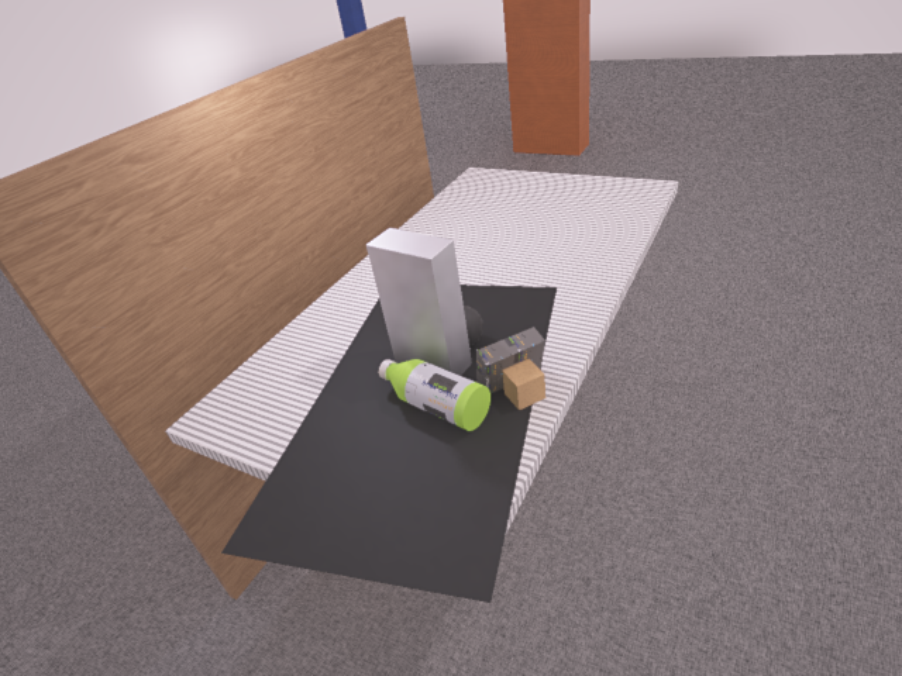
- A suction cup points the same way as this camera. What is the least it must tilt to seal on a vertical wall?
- 37 deg
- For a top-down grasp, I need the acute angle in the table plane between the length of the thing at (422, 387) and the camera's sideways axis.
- 38 deg
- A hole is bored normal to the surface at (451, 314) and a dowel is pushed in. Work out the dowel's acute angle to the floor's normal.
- 90 deg
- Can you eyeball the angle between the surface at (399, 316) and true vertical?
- 0 deg
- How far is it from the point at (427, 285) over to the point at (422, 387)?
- 145 mm
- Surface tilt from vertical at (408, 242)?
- 90 deg
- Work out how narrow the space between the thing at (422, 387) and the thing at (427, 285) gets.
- 14 mm
